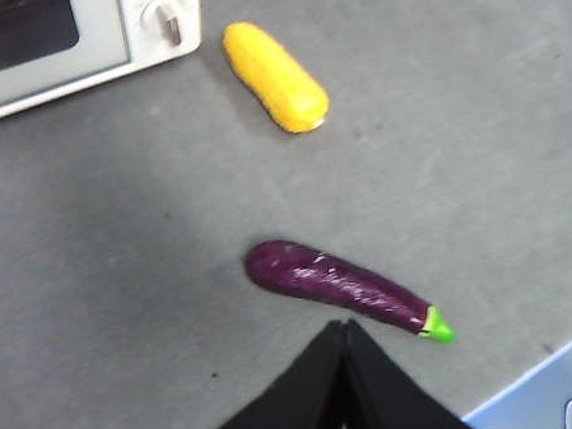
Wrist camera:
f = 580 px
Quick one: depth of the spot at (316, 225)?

About 49.4 centimetres.

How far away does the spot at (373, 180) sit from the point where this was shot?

I'd estimate 52.2 centimetres.

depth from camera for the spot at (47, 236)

Depth: 46.4 centimetres.

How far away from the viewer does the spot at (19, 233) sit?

That's 46.3 centimetres.

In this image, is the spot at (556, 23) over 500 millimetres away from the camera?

yep

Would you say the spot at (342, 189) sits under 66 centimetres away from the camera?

yep

